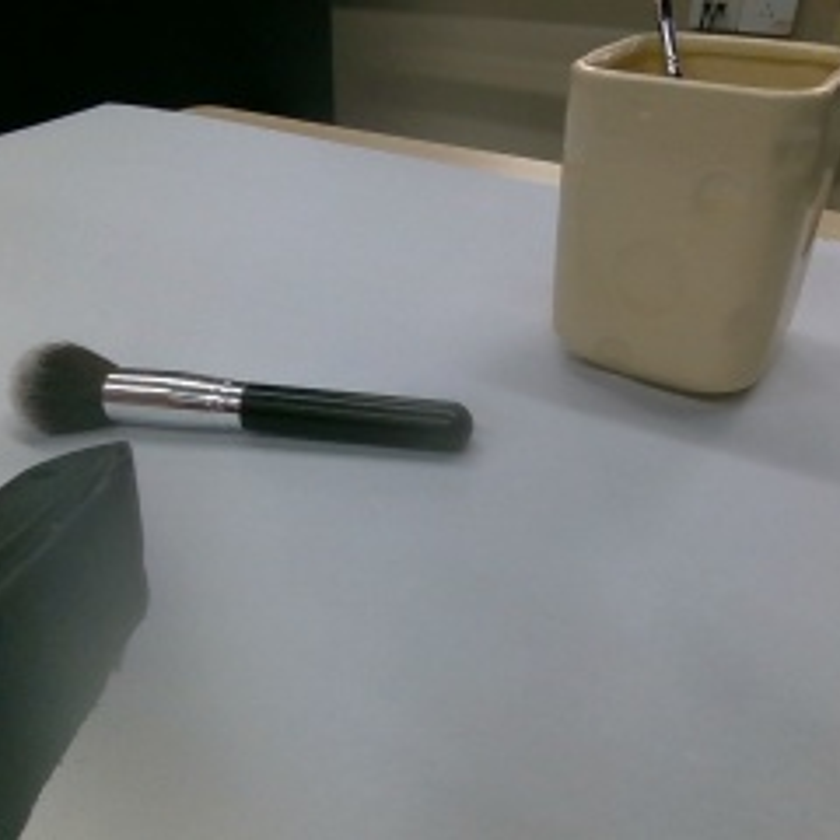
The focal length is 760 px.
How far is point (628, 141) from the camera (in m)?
0.239
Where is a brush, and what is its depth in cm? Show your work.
Location: (75, 393)
Edges: (15, 386), (462, 407)
Span in the image = √((462 - 15)² + (407 - 386)²) = 447 px
Real span ≈ 15.6 cm
Depth = focal length × real span / span in the image = 760 × 15.6 / 447 = 26.5 cm
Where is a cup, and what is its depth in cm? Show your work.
Location: (705, 148)
Edges: (561, 196), (815, 224)
Span in the image = √((815 - 561)² + (224 - 196)²) = 256 px
Real span ≈ 8.3 cm
Depth = focal length × real span / span in the image = 760 × 8.3 / 256 = 24.6 cm
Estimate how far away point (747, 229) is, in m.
0.234
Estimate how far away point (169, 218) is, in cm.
44.2
